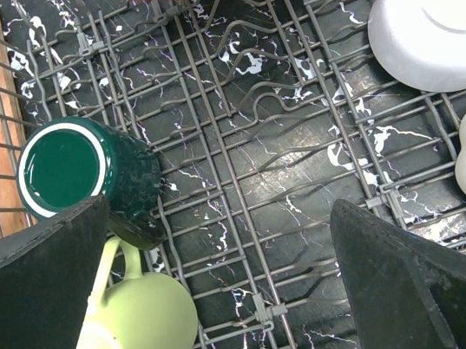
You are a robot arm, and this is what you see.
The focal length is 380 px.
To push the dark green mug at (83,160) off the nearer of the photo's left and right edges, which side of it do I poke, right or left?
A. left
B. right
B. right

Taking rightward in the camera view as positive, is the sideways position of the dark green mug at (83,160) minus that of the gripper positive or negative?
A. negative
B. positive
A. negative

